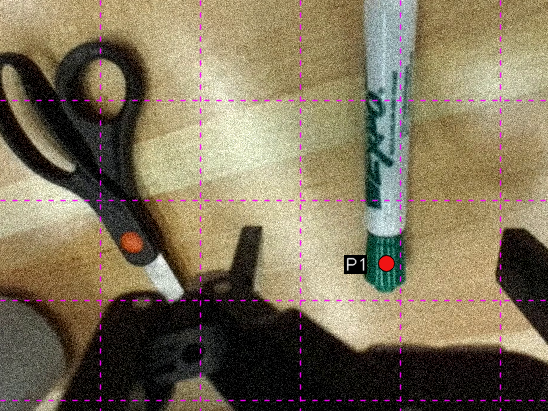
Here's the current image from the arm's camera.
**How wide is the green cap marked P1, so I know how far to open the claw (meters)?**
0.017

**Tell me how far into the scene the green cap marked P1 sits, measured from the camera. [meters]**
0.187

